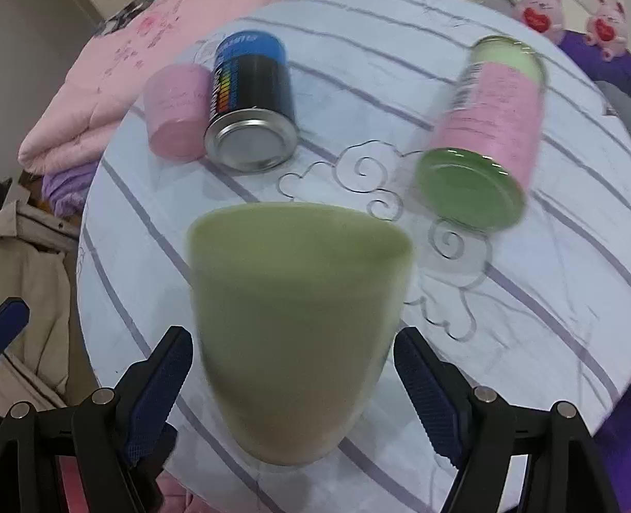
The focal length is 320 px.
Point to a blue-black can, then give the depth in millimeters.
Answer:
[254,102], 181 millimeters

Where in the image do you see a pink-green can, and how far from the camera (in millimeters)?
(488, 128), 132 millimeters

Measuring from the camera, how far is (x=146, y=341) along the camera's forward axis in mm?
195

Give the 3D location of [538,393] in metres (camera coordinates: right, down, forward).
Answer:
(0.129, 0.078, 0.137)

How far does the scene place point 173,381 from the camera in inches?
3.66

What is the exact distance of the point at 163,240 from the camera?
0.225 m

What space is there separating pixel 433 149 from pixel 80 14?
4.006m

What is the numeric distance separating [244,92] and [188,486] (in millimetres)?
261

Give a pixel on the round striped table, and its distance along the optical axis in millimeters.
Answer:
[530, 308], 156 millimeters

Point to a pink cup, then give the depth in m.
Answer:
(174,112), 0.209 m

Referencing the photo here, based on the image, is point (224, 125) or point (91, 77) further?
point (91, 77)

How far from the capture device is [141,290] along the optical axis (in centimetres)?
21.1

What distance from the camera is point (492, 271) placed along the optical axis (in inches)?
6.67

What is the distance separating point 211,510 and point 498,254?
0.241 meters

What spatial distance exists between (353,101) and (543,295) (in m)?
0.201

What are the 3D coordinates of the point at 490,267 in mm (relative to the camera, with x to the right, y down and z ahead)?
(105, 7, 171)

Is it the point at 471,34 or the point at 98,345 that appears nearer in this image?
the point at 98,345

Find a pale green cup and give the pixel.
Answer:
(297, 324)

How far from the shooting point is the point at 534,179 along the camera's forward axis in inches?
7.19

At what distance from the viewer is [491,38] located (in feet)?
0.538

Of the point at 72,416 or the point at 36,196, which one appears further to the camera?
the point at 36,196

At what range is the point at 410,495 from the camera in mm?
133
